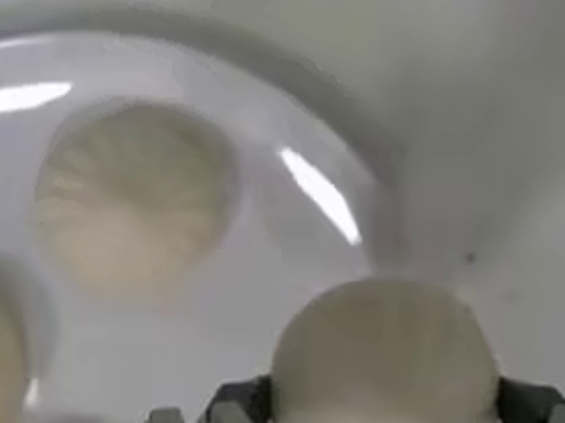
For this image, determine the depth of point x=158, y=278. (in inches) Round it. -> 13 inches
Tell me the distance from the viewpoint to point x=482, y=39. (in inches) Round it. -> 14 inches
What's the 3D distance point x=134, y=156 to point x=248, y=108? (in inches) Round it. -> 2 inches
Is distance camera to point x=3, y=239 smaller than 20 inches? -> yes
From point x=21, y=274, how far is point x=292, y=55? (in inches) Round it. -> 7 inches
